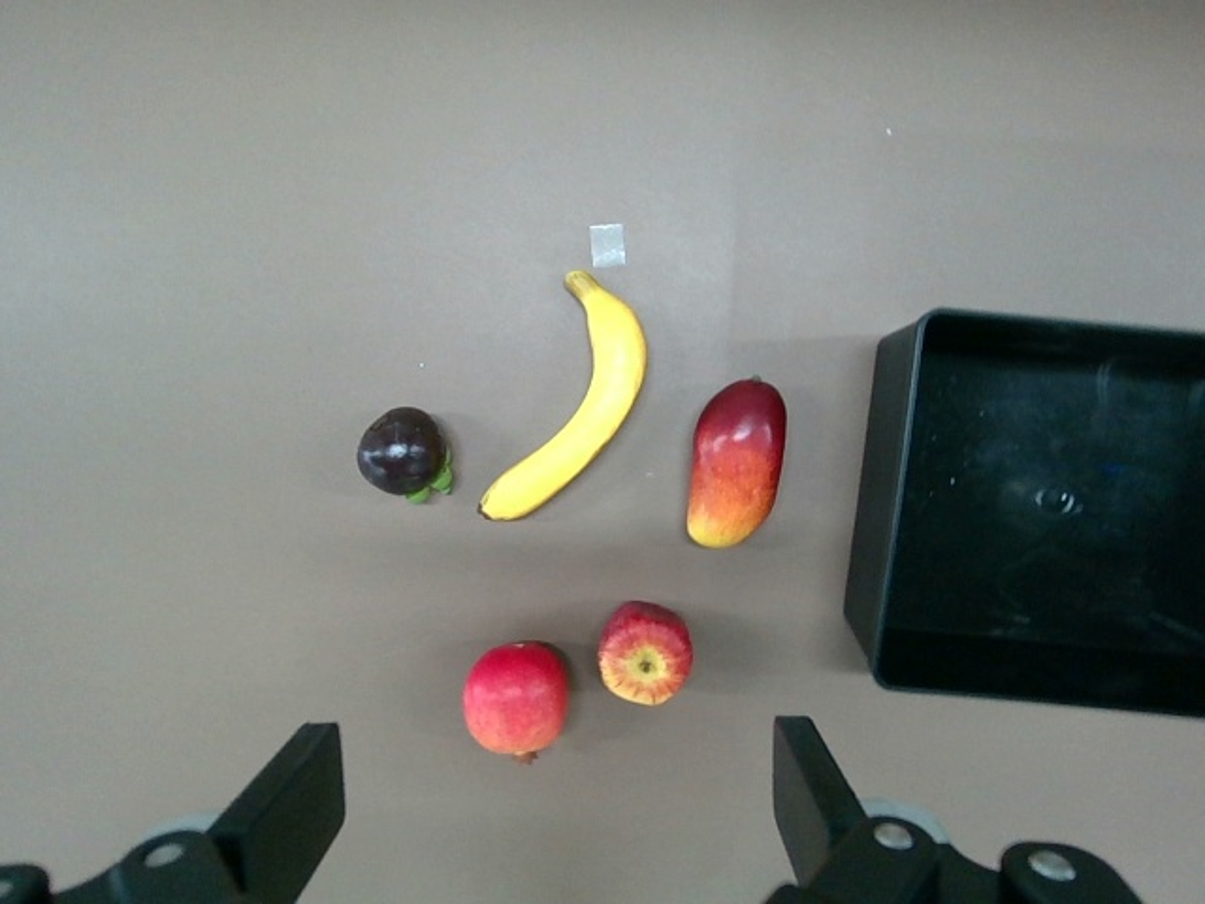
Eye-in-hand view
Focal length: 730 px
Please say whether the apple @ 644,652 is narrow enough for gripper fingers that open to 0.09 m. Write 1 for yes and 0 for no.
1

Down or up in the picture: which way must the small paper scrap @ 607,243 go to end up at the banana @ 605,403?
down

With the apple @ 644,652 as the fixed target, is the banana @ 605,403 moved down or up in the image?
down

